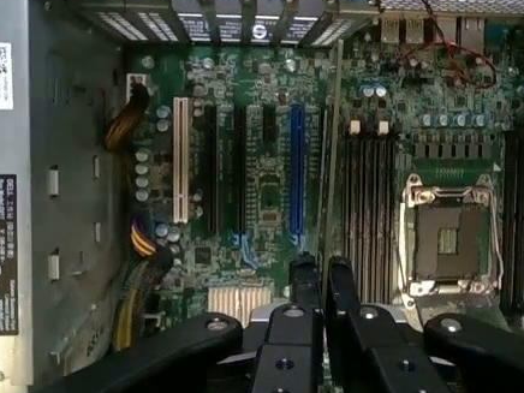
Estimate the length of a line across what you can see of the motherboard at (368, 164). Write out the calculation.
Actual span ≈ 27.6 cm
Edges: (131, 183), (505, 154)
Span in the image = √((505 − 131)² + (183 − 154)²) = 375 px
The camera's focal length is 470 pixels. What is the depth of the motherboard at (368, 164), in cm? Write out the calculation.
Depth = focal length × actual span / span in the image = 470 × 27.6 / 375 = 34.6 cm
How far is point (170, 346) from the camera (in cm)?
9.2
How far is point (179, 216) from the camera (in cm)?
32.2
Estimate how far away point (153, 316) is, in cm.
33.1
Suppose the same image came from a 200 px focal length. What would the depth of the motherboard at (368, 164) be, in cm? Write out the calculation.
Depth = focal length × actual span / span in the image = 200 × 27.6 / 375 = 14.7 cm
